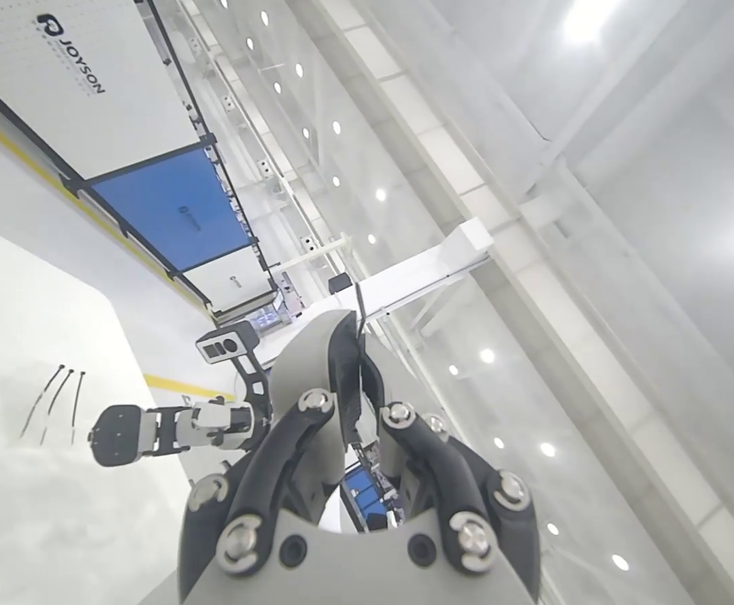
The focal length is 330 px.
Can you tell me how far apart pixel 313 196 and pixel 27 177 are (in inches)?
177.40

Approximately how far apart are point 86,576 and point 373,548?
1.601ft

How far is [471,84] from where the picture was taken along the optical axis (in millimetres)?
3154

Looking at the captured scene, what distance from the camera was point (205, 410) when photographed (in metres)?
0.33

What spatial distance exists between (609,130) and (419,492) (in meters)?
3.11

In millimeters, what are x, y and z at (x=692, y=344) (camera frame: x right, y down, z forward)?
(2422, 306, 2305)

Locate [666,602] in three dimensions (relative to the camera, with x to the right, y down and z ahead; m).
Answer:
(3.199, 3.146, 2.834)

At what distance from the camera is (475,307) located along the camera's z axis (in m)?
3.94

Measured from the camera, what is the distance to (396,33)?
363.2 cm

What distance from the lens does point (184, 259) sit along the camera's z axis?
2888 millimetres

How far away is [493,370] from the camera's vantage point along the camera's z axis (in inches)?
158.35

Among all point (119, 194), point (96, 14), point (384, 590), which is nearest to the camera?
point (384, 590)

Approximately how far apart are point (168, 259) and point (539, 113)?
3.40m

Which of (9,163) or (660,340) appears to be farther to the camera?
(660,340)

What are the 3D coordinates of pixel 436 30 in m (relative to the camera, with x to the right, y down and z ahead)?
(0.663, -2.621, 3.229)

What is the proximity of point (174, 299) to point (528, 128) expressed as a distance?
3471 mm

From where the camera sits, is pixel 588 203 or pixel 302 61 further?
pixel 302 61

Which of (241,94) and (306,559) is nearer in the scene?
(306,559)

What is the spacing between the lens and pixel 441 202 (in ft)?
12.32

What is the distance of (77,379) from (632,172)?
3155 mm

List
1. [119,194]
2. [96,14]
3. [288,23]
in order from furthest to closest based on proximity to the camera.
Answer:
[288,23]
[119,194]
[96,14]

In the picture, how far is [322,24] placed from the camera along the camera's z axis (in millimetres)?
4176

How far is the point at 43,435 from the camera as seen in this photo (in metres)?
0.36
